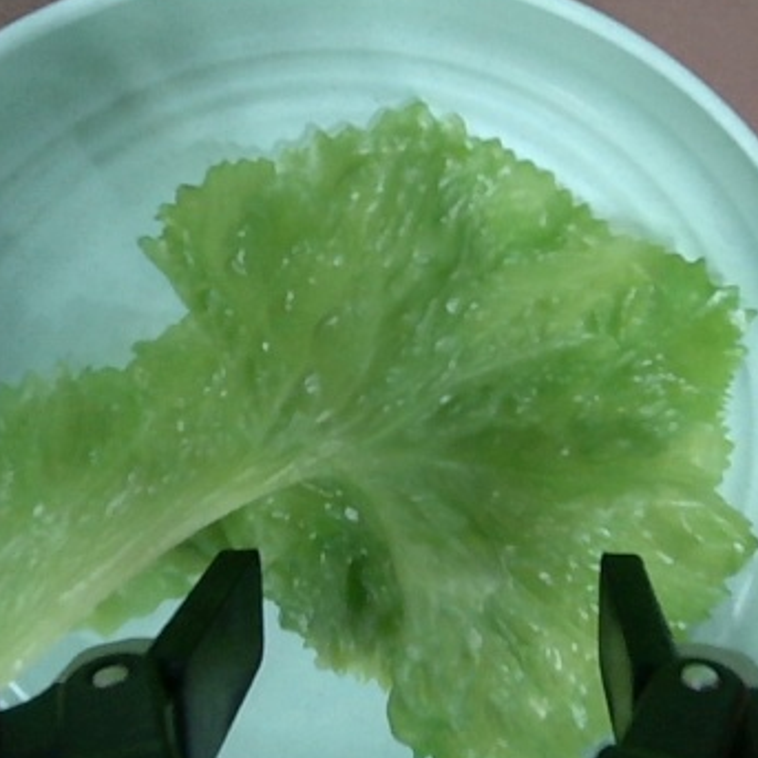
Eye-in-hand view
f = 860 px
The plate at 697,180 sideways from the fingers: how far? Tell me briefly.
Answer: Close to 50 millimetres right.
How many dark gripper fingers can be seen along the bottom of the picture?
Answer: There are two dark gripper fingers.
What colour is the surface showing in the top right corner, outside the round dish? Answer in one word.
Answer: Brown
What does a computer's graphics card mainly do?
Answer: It produces the images that are shown on the screen.
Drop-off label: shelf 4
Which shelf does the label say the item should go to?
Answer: Shelf 4
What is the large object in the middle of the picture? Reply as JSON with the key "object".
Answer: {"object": "lettuce leaf"}
